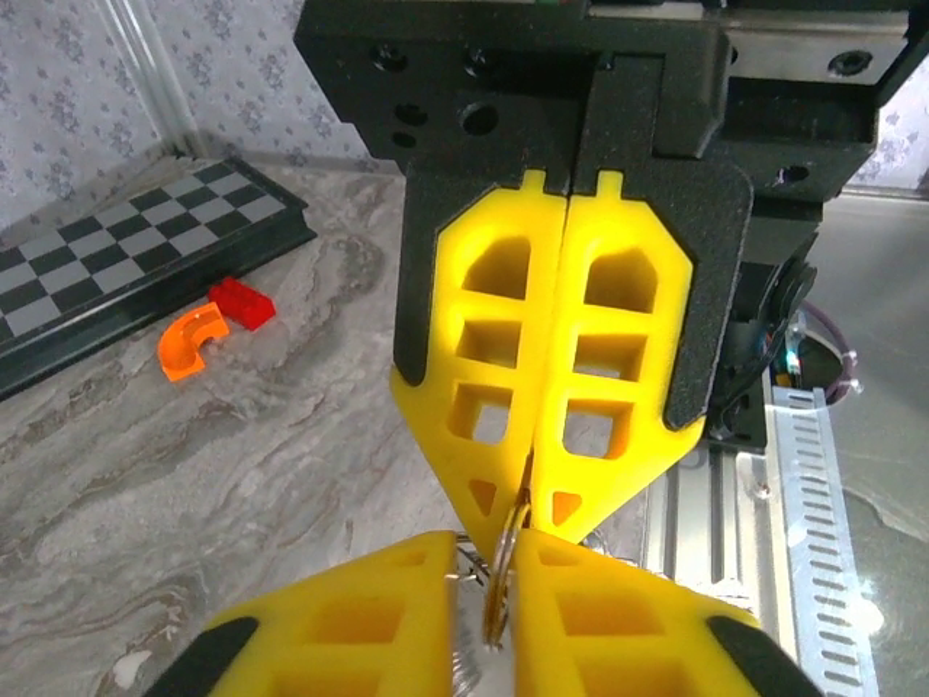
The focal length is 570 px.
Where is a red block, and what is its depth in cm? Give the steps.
Location: (250, 308)
Edges: (232, 320), (249, 288)
Span in pixels = sqrt((249 - 232)**2 + (320 - 288)**2) = 36 px
Physical span ~ 3.5 cm
Distance from the camera = focal length * physical span / span in pixels = 570 * 3.5 / 36 = 55.4 cm
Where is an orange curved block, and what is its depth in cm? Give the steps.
Location: (201, 325)
Edges: (158, 359), (225, 325)
Span in pixels = sqrt((225 - 158)**2 + (359 - 325)**2) = 75 px
Physical span ~ 6.5 cm
Distance from the camera = focal length * physical span / span in pixels = 570 * 6.5 / 75 = 49.4 cm
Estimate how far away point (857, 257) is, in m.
0.57
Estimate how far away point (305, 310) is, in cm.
56.2
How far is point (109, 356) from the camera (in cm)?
53.2
